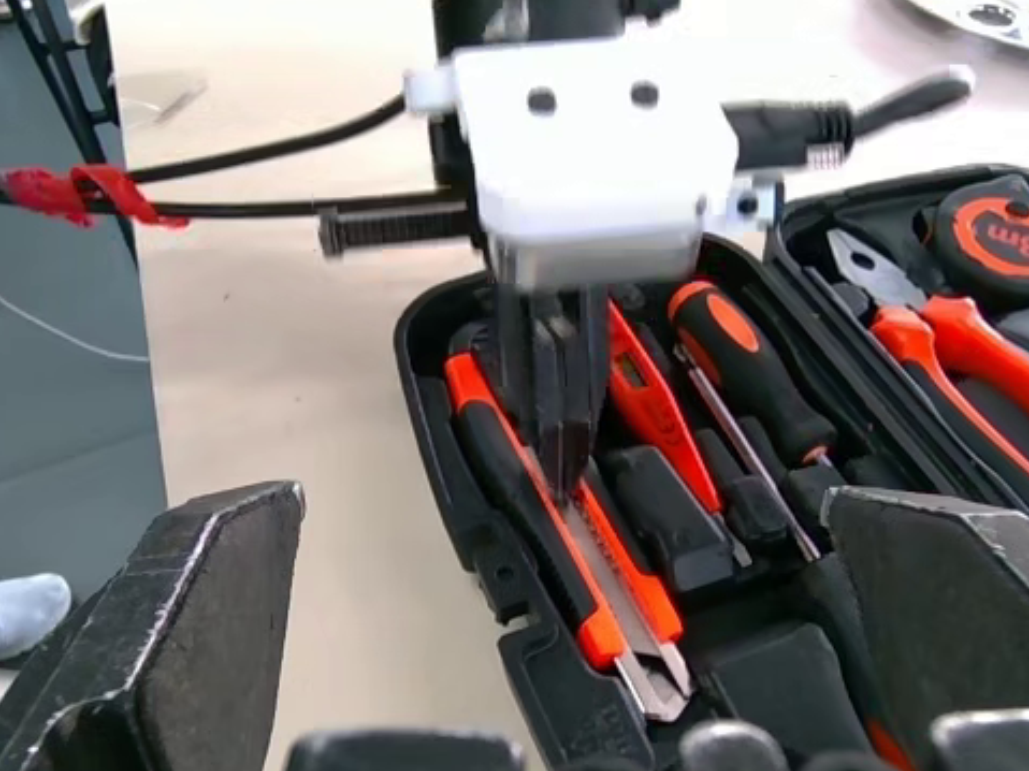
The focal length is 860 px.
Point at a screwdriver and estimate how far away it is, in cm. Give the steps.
Position in the image: (718, 333)
Edge pixels: (727, 398), (778, 356)
Size in the image = √((778 - 727)² + (398 - 356)²) = 66 px
Actual size ≈ 2.3 cm
Distance = focal length · actual size / size in the image = 860 · 2.3 / 66 = 30.0 cm
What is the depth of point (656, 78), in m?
0.170
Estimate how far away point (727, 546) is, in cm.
24.9
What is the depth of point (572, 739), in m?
0.210
